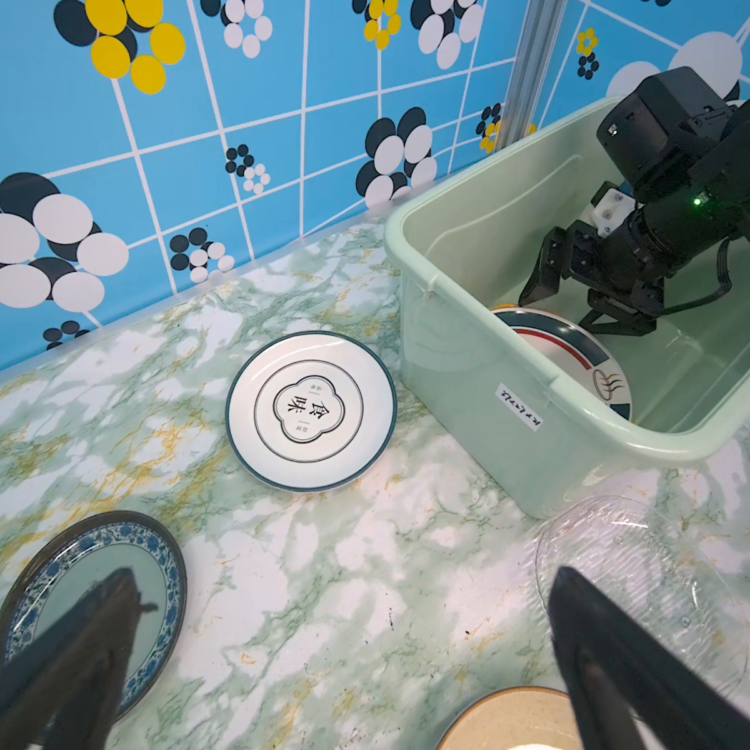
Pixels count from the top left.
From which side should air be blown at the blue-patterned plate at [116, 540] to move it toward the photo's middle, right or left? left
Placing a thin print of this photo face up on a lightbox and looking down, which side would the blue-patterned plate at [116, 540] appear on: left or right? left
